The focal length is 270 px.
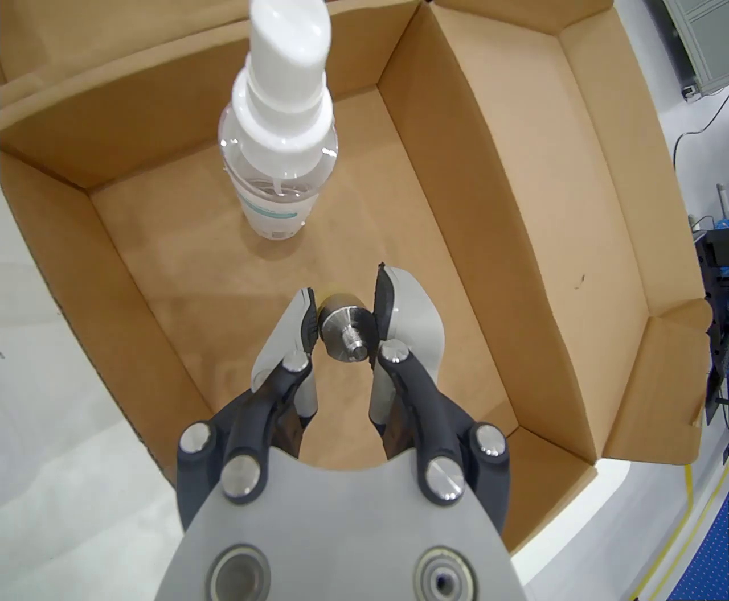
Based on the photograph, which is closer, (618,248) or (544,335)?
(544,335)

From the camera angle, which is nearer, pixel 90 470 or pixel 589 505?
pixel 90 470

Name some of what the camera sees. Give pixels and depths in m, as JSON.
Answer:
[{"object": "box floor", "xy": [372, 205], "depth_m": 0.196}, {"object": "small metal fitting", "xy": [342, 337], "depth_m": 0.111}, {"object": "box walls", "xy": [501, 188], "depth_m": 0.153}]

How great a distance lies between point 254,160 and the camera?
0.260 feet

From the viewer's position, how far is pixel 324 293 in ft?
0.61

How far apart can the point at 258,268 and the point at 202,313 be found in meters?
0.04

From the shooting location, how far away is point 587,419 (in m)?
0.17

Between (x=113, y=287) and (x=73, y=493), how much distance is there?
0.462ft

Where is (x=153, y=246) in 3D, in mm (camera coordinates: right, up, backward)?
(-120, 24, -159)

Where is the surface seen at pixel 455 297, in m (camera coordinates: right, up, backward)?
(0.080, -0.008, -0.217)

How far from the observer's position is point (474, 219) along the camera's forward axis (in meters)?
0.18

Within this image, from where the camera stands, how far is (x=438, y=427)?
0.218ft

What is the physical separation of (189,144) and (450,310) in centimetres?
21.2

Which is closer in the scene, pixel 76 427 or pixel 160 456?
pixel 160 456

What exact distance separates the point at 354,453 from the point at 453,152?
215mm

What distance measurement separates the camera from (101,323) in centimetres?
11.2

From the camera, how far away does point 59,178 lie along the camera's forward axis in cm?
12.9

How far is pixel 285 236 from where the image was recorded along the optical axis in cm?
16.8
